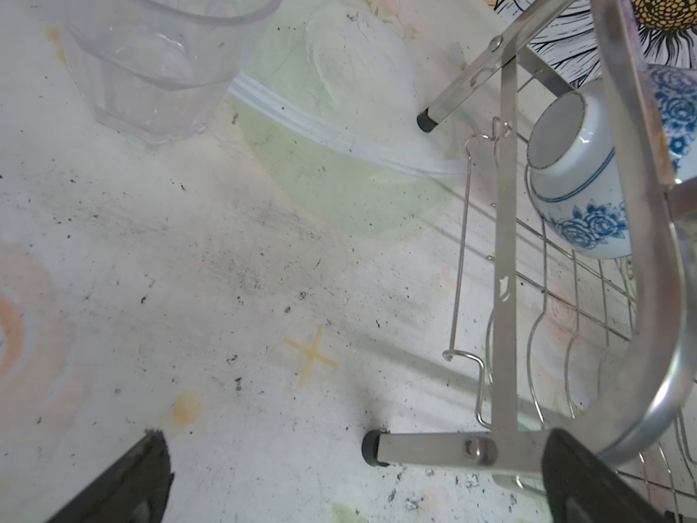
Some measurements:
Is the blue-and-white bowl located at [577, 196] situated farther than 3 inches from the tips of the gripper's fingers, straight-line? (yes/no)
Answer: Yes
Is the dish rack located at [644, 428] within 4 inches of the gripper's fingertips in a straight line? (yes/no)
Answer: Yes
